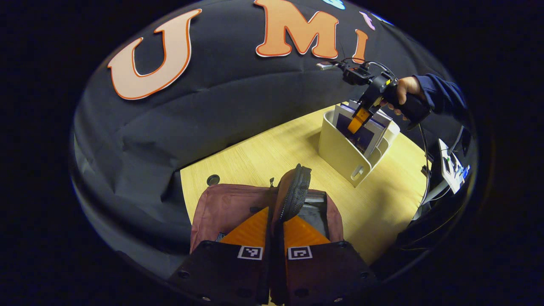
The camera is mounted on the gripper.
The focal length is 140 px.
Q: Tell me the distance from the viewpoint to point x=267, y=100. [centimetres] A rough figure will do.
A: 48 cm
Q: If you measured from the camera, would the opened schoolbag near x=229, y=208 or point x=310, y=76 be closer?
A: the opened schoolbag near x=229, y=208
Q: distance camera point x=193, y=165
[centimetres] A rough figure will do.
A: 56 cm
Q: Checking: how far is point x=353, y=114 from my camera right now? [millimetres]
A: 335 mm
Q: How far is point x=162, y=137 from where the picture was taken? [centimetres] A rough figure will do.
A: 36 cm
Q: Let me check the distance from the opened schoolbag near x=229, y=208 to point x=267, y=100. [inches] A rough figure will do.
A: 18 in
